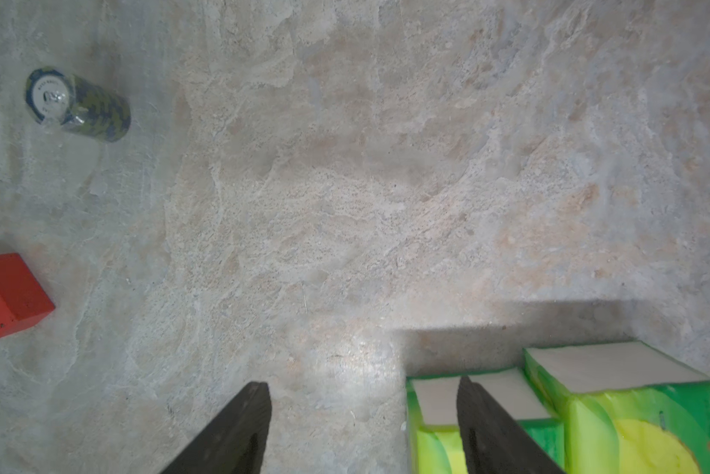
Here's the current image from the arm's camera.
[request] Is the small can leftward or rightward of the gripper?
[reply] left
[request] Going 8 cm along the direction the fingers point: short of the small can still? Write 1 for yes and 0 for no.
[reply] 1
[request] As the gripper's camera sees it, which way, up or down, to aim at the small can?
[reply] up
